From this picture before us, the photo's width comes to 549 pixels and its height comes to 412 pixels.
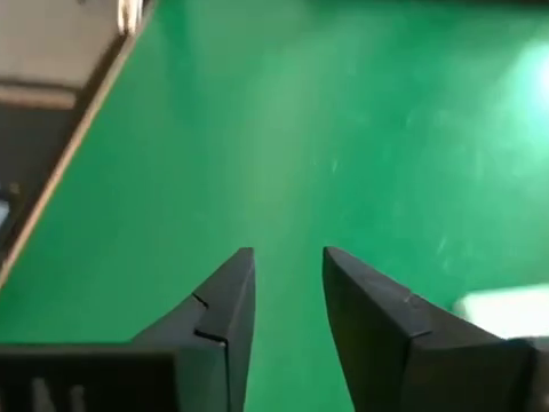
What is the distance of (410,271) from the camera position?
254 millimetres

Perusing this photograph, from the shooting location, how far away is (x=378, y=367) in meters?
0.073

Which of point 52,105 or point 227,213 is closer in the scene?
point 227,213

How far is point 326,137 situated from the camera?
1.032 feet

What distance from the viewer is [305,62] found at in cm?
36.5

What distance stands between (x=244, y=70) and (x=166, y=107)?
8.4 centimetres

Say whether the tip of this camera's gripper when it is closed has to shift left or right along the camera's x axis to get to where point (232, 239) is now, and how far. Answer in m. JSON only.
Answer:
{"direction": "left", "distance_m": 0.036}

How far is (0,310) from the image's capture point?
22.9 centimetres

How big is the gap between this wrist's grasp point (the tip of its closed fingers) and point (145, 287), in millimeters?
164

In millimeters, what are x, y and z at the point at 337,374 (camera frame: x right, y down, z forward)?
(37, 99, 219)

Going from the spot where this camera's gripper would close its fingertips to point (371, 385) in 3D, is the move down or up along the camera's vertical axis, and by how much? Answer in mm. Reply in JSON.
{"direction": "down", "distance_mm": 19}

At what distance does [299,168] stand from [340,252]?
7.80 inches

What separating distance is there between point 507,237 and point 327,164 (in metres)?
0.140

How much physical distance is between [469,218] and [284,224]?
13.8cm

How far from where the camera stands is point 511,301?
0.763 feet

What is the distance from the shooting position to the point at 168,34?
385 mm

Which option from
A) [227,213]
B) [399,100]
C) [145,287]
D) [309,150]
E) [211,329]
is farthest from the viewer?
[399,100]

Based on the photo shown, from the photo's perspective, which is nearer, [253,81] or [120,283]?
[120,283]

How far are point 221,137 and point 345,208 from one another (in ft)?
0.389

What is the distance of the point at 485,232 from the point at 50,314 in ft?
0.987

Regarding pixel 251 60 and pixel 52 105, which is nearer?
pixel 52 105

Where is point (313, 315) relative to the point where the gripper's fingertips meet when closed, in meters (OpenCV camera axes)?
(0.018, 0.051, 0.127)

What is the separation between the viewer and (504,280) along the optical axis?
0.833ft

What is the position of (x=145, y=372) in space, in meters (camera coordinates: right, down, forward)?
(-0.012, 0.016, 0.034)

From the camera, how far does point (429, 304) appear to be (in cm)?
7.3

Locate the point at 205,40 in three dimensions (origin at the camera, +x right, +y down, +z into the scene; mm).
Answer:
(-72, -171, 380)

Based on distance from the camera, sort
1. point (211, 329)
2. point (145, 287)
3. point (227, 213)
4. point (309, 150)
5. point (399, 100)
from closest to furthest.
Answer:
point (211, 329), point (145, 287), point (227, 213), point (309, 150), point (399, 100)
